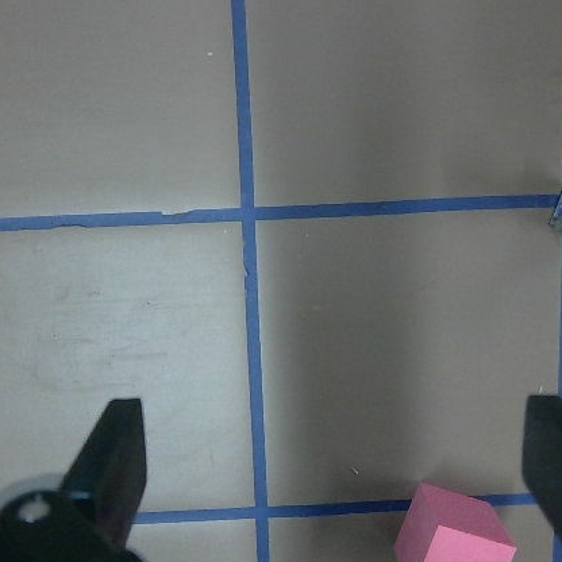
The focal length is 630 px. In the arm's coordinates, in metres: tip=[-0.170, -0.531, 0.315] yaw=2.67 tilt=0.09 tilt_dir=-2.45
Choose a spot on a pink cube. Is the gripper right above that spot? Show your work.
Pink cube: pixel (453, 541)
Spot straight below the gripper: (298, 256)
Error right in the picture: about 0.104 m
Error up in the picture: about -0.198 m
Picture right, in the arm's axes = (cos(yaw), sin(yaw)) = (cos(2.67), sin(2.67)) = (-0.891, 0.454)
Picture up, in the arm's axes = (-sin(yaw), cos(yaw)) = (-0.454, -0.891)
Move = error right * picture right + error up * picture up = 0.104 * (-0.891, 0.454) + (-0.198) * (-0.454, -0.891) = (-0.003, 0.224) m
Target = tip + move = (-0.170, -0.531) + (-0.003, 0.224) = (-0.173, -0.307) m
Length of the move = sqrt((-0.003)^2 + 0.224^2) = 0.224 m
Lined up (within 0.02 m)? 0.224 >= 0.02, so no
